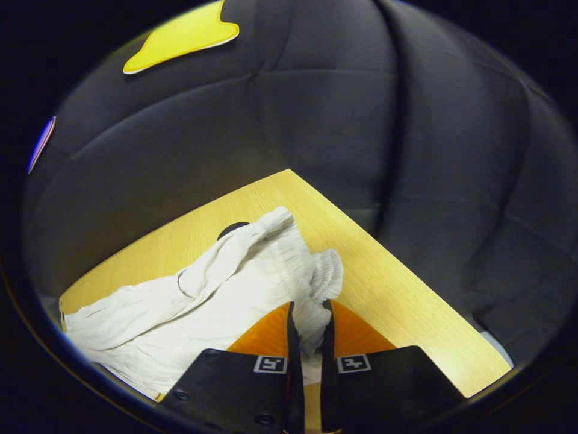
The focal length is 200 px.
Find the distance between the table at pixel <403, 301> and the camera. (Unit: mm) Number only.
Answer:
129
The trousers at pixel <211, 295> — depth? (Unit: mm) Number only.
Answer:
171
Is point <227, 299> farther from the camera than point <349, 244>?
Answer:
No
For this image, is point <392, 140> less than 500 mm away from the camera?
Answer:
Yes
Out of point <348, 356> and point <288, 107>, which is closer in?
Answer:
point <348, 356>
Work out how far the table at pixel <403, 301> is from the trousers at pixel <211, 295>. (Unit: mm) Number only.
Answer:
184
